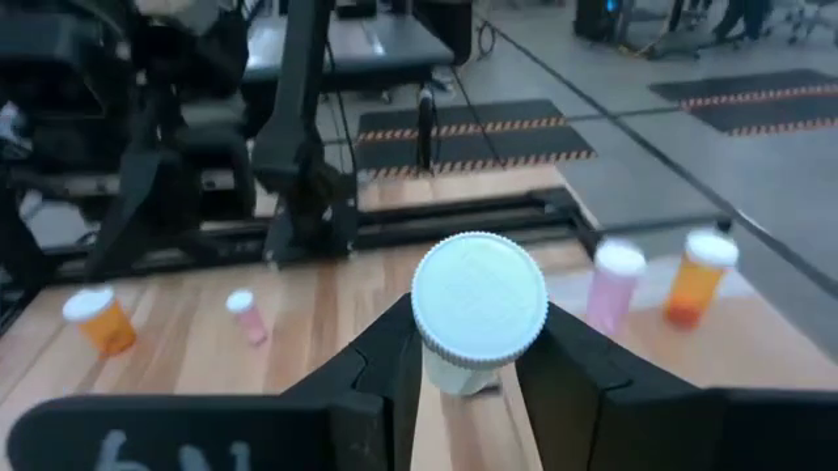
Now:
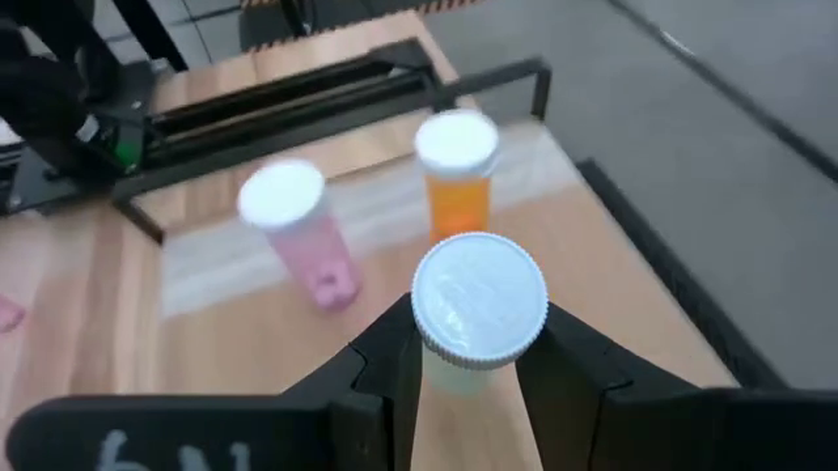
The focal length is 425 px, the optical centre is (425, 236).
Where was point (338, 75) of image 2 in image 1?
[503, 204]
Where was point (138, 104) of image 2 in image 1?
[352, 202]
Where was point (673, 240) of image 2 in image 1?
hidden
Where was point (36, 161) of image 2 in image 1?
[281, 230]
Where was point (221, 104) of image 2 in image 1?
[414, 211]
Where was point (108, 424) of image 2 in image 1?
on the gripper
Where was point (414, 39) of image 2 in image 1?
[563, 187]
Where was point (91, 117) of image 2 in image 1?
[329, 206]
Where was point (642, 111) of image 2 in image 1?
hidden
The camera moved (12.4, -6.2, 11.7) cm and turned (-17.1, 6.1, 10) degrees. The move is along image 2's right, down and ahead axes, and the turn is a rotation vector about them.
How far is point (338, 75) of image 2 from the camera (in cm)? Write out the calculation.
In image 1: (503, 204)
Lens distortion: small
With the camera's turn undone = (503, 204) rotated by (17.1, -6.1, -10) degrees = (442, 61)
Shift in x = 442 - 338 = 104 px
Pixels from centre = 442 - 425 = 17 px
Depth = (focal length * move right - pixels from centre * move ahead) / shift = (425 * 12.4 - 17 * 11.7) / 104 = (5270 - 198.9) / 104 = 5071.1 / 104 = 48.8 cm
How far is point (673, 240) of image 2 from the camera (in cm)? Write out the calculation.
In image 1: hidden, so can't triangulate
Depth ≈ 122.9 cm
